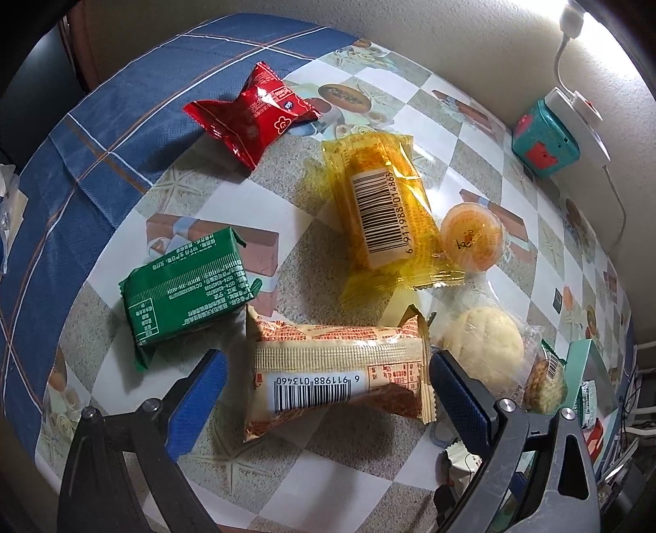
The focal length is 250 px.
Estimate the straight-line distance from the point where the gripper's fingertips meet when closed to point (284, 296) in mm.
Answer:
36

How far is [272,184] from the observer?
15.3 centimetres

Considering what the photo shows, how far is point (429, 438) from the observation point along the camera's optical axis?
13.2 centimetres

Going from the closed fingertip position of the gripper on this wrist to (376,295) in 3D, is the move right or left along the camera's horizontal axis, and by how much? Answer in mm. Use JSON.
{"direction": "right", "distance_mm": 30}

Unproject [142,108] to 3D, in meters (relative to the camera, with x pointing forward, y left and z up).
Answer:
(0.151, 0.180, 0.169)

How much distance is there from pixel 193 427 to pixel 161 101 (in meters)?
0.27

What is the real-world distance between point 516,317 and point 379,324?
5.17 inches

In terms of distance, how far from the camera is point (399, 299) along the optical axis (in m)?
0.15

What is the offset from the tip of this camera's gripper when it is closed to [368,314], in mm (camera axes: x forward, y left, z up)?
(14, -25, 16)

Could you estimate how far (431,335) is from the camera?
147mm

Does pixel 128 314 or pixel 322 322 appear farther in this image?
pixel 322 322

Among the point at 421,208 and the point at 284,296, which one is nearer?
the point at 421,208

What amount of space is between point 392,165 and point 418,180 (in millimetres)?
17

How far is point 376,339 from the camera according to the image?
10.4 cm

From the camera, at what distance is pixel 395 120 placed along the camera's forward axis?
19.3 cm

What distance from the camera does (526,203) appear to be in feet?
0.69

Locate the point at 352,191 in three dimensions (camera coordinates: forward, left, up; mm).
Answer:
(127, -14, 48)

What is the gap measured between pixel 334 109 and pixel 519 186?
222 mm

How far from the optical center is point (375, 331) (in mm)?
109

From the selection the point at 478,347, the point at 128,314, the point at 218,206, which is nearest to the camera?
the point at 128,314

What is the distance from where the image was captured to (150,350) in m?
0.10

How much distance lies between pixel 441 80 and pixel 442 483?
0.45m

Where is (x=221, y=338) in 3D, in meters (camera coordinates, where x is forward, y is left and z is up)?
(0.126, 0.057, -0.031)

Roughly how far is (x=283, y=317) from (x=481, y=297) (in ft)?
0.47

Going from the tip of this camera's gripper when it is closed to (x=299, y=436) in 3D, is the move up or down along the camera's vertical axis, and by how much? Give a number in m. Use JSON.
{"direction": "down", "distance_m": 0.051}

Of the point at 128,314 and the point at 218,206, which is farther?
the point at 218,206

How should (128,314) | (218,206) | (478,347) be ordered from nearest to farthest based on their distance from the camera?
1. (128,314)
2. (478,347)
3. (218,206)
